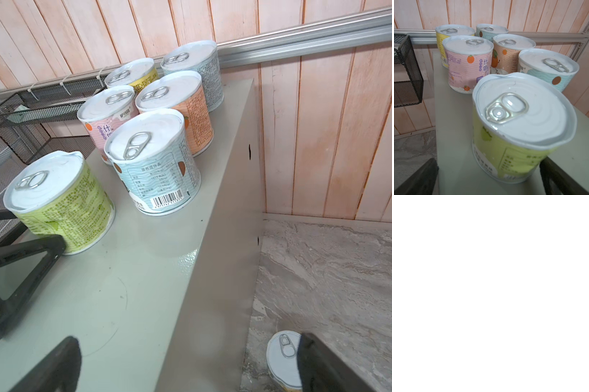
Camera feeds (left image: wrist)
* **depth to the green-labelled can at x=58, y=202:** 0.198 meters
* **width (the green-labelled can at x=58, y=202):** 0.096 meters
